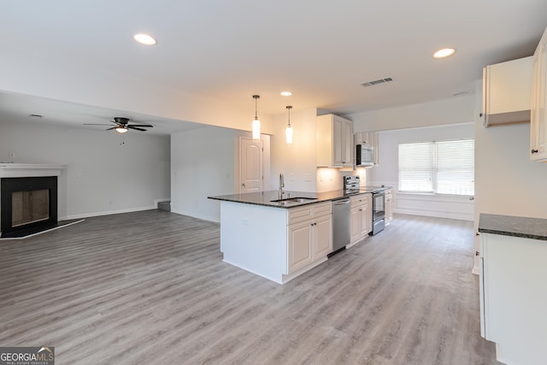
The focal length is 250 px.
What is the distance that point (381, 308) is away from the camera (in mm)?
2479

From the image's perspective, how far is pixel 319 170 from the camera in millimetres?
4871

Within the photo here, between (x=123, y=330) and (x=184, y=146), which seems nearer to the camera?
(x=123, y=330)

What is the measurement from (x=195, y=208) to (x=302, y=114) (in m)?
3.96

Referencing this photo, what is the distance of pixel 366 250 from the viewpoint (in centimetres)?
428

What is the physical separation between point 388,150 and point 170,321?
25.1ft

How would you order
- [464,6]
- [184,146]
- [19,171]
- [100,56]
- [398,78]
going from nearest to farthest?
[464,6] → [100,56] → [398,78] → [19,171] → [184,146]

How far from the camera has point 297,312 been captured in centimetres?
240

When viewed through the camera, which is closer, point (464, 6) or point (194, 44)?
point (464, 6)

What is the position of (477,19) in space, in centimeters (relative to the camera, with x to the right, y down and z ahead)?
(160, -128, 200)

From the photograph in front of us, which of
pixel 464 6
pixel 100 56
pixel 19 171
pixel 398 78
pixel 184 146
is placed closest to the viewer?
pixel 464 6

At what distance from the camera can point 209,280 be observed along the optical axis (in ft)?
10.1

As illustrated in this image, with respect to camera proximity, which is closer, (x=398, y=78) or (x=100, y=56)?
(x=100, y=56)

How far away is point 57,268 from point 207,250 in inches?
77.7

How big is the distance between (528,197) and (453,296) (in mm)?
1374

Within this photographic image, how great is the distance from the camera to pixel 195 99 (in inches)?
157

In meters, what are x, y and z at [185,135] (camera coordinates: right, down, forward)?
(-2.48, -1.33, 7.21)

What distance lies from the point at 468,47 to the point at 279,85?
6.81 ft

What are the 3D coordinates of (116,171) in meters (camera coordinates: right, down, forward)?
(-4.69, -0.33, 7.60)

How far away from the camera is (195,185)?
6.99 metres

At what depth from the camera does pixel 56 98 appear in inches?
108

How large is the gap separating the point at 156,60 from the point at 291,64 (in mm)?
1460

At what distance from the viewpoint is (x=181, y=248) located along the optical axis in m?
4.32
